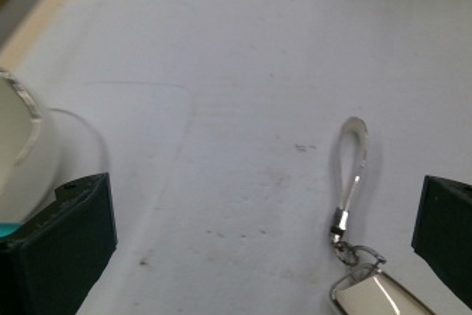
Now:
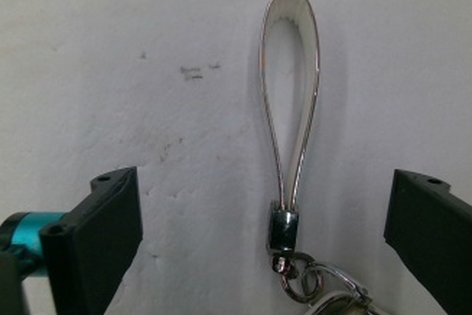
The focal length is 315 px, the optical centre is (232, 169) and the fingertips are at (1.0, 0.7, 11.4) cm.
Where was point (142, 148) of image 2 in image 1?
[268, 177]
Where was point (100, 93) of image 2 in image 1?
[252, 149]
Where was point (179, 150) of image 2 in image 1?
[287, 181]
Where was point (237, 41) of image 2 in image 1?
[326, 138]
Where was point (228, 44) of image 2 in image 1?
[322, 138]
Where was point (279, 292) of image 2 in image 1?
[332, 264]
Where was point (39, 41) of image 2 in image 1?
[228, 122]
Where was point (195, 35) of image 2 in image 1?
[305, 132]
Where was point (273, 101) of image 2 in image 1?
[341, 166]
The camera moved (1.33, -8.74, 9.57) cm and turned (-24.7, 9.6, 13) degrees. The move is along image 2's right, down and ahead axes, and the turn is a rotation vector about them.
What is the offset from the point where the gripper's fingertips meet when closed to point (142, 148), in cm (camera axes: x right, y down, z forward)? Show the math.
Same point in image 1: (268, 177)
Lens distortion: small
Corrected for the turn = (268, 177) rotated by (24.7, -9.6, -13) degrees = (200, 32)
Disparity in y = 32 - 148 = -116 px
Pixels from centre = 32 - 169 = -137 px
Depth = (focal length * move down - pixels from centre * move ahead) / disparity = (315 * (-8.74) - (-137) * 9.57) / (-116) = (-2753.1 - (-1311.09)) / (-116) = -1442.01 / (-116) = 12.4 cm
Right of the camera = (x - centre x) * depth / focal length = (142 - 232) * 12.4 / 315 = -3.5 cm
Down from the camera = (y - centre y) * depth / focal length = (148 - 169) * 12.4 / 315 = -0.8 cm
From the fingertips = (right, down, depth) - fingertips = (-3.5, -0.8, 12.4) - (1.0, 0.7, 11.4) = (-4.5, -1.5, 1.0) cm
Between the fingers? maybe
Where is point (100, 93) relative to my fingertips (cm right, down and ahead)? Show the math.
Same point in image 1: (252, 149)
Lens distortion: small
Corrected for the turn = (252, 149) rotated by (24.7, -9.6, -13) degrees = (175, 1)
Disparity in y = 1 - 93 = -92 px
Pixels from centre = 1 - 169 = -168 px
Depth = (focal length * move down - pixels from centre * move ahead) / disparity = (315 * (-8.74) - (-168) * 9.57) / (-92) = (-2753.1 - (-1607.76)) / (-92) = -1145.34 / (-92) = 12.4 cm
Right of the camera = (x - centre x) * depth / focal length = (100 - 232) * 12.4 / 315 = -5.2 cm
Down from the camera = (y - centre y) * depth / focal length = (93 - 169) * 12.4 / 315 = -3.0 cm
From the fingertips = (right, down, depth) - fingertips = (-5.2, -3.0, 12.4) - (1.0, 0.7, 11.4) = (-6.2, -3.7, 1.0) cm
Between the fingers? no
